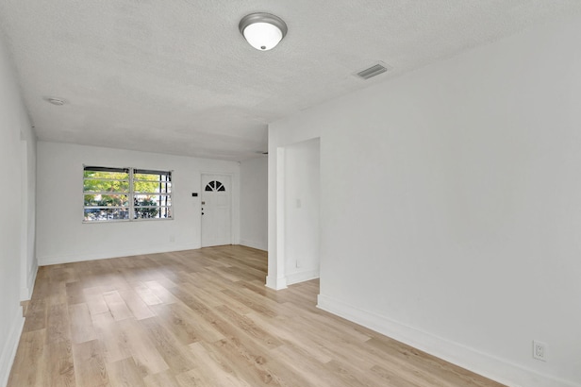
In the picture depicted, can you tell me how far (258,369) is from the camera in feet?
7.07

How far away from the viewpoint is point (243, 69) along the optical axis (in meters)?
2.50

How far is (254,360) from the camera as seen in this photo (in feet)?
7.49

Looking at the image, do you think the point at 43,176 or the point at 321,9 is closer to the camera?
the point at 321,9

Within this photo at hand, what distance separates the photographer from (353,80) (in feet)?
9.00

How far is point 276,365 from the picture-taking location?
2208mm

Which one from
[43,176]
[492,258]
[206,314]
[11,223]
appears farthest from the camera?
[43,176]

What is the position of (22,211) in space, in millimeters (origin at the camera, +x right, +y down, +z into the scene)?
(-3472, 238, 3750)

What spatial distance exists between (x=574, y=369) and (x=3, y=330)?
373 cm

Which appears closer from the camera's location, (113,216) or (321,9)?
(321,9)

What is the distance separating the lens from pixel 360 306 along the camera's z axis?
9.68 ft

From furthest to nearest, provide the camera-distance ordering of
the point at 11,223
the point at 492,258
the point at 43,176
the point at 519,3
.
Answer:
the point at 43,176 > the point at 11,223 > the point at 492,258 > the point at 519,3

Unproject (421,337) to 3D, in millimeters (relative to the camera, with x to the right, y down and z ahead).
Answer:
(1109, 1221, 2436)

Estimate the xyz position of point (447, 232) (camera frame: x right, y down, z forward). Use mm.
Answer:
(1264, 315, 2308)

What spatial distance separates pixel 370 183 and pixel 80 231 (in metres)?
5.96

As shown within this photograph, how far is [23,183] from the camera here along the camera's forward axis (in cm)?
371

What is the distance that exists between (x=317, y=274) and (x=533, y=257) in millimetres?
3113

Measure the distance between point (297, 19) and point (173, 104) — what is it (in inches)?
84.9

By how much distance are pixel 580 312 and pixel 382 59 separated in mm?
2143

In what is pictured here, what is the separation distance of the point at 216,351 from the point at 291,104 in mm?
2645

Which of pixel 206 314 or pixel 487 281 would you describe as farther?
pixel 206 314

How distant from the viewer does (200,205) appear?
24.7ft

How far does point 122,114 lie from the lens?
12.4ft
